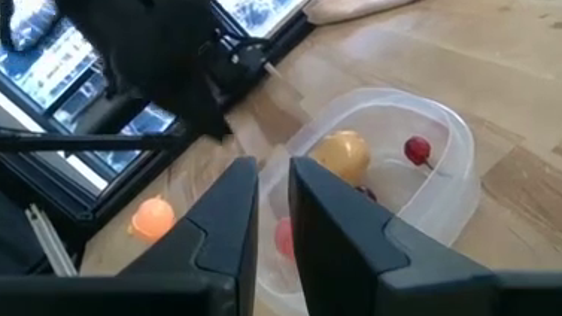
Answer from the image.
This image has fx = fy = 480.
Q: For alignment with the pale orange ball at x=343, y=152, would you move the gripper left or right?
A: Right for the pale orange ball at x=343, y=152.
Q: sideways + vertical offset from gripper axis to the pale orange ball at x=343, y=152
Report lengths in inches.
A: Move the gripper 3.0 inches right and 4.7 inches down.
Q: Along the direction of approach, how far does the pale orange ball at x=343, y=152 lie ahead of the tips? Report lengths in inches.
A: 9.4 inches from the fingertips.
